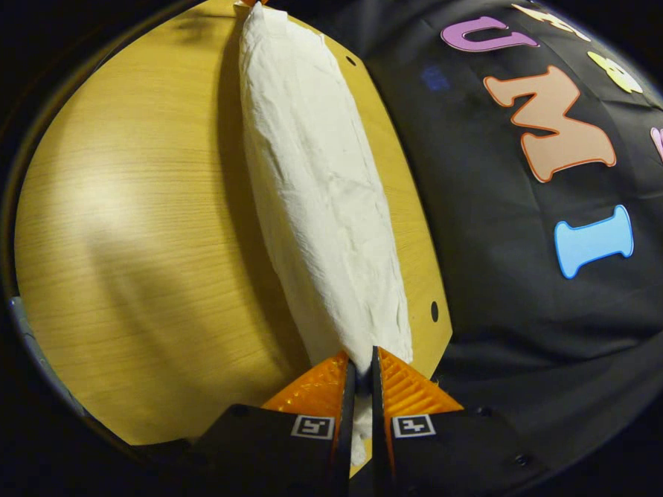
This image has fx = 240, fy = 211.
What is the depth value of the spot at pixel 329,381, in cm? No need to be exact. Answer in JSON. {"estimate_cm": 9}
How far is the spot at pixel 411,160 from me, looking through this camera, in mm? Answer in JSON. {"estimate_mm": 635}
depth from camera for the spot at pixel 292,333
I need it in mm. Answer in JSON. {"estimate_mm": 179}
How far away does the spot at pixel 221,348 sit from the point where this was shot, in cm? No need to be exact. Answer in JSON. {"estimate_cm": 13}
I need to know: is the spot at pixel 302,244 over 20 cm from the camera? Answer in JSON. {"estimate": false}
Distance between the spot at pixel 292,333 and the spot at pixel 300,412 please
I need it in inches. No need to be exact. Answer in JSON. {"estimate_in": 4}
